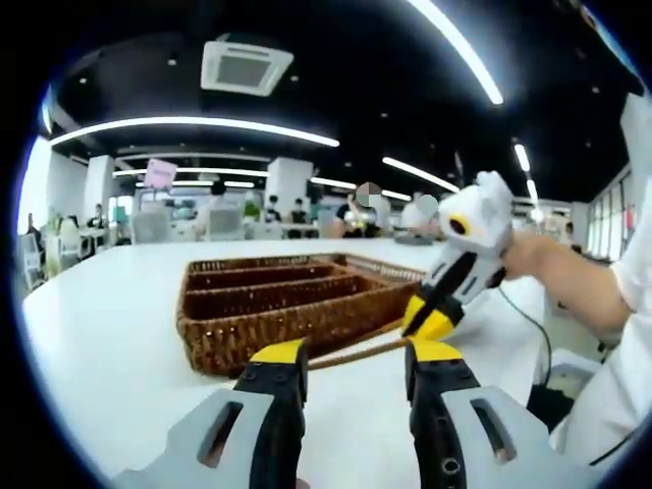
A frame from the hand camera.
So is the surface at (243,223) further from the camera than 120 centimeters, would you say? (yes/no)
yes
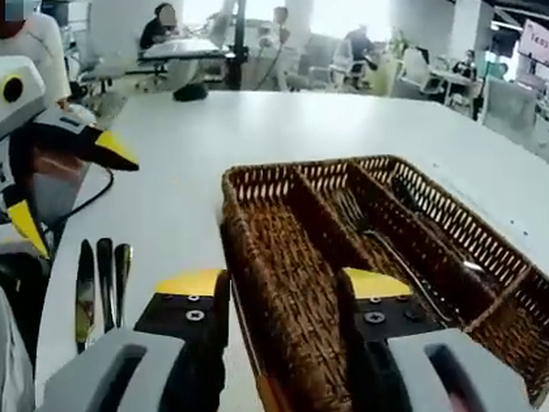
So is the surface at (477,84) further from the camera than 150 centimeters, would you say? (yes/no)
yes
